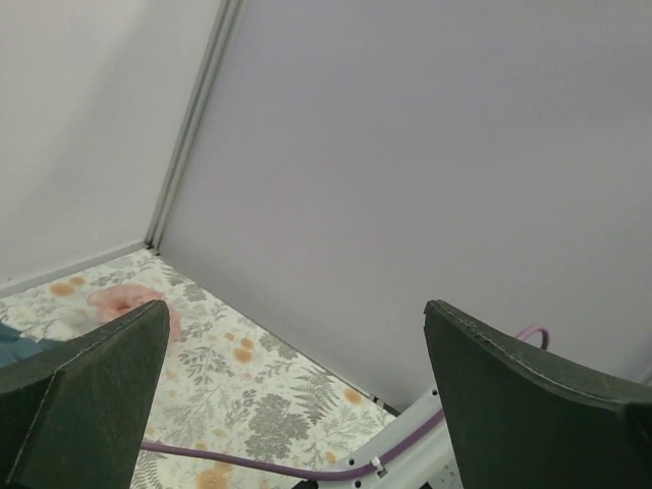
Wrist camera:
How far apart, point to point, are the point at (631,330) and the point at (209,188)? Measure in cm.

It's about 87.6 centimetres.

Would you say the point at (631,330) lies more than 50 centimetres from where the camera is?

Yes

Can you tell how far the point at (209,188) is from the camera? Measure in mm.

Somewhere near 993 millimetres.

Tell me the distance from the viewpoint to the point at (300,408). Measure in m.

Looks like 0.790 metres.

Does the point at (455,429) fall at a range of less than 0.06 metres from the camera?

No

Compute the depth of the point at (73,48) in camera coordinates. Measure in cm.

62.3 centimetres or so.

